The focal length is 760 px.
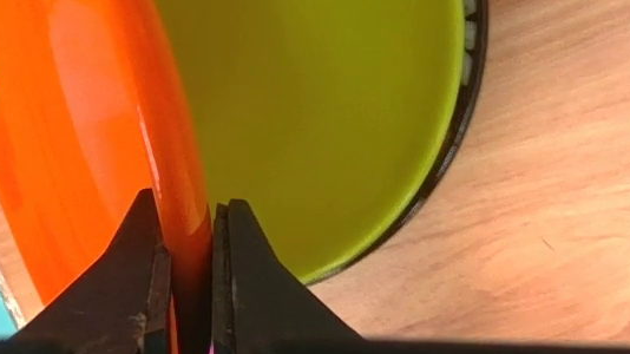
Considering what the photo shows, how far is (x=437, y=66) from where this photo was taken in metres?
0.19

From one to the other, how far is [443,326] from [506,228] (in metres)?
0.04

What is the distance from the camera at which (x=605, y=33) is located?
0.673 ft

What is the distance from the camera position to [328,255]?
20.7 centimetres

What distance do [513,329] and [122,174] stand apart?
0.12 meters

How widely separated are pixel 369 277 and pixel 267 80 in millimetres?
70

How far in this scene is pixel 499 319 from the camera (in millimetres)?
229

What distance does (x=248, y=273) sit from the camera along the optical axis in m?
0.10

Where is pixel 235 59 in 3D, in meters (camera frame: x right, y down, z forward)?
(-0.022, -0.032, 0.206)

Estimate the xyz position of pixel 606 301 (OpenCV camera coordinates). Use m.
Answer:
(0.077, 0.033, 0.221)

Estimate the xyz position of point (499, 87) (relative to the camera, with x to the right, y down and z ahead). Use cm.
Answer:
(4.9, -2.4, 21.4)

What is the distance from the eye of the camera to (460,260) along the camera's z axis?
0.747 ft

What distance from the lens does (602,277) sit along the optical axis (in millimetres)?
220

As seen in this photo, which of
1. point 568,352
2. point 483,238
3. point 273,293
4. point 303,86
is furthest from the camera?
point 483,238

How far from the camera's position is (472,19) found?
18.9cm

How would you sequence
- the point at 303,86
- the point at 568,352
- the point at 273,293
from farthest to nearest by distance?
1. the point at 303,86
2. the point at 273,293
3. the point at 568,352

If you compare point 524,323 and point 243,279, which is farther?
point 524,323

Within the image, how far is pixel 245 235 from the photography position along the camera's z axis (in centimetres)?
12.0

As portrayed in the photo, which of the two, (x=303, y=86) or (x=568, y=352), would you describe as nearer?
(x=568, y=352)

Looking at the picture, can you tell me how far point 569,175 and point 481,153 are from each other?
0.075 ft

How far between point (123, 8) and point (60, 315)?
0.05 meters

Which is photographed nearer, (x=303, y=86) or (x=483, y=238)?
(x=303, y=86)

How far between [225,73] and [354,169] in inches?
1.72
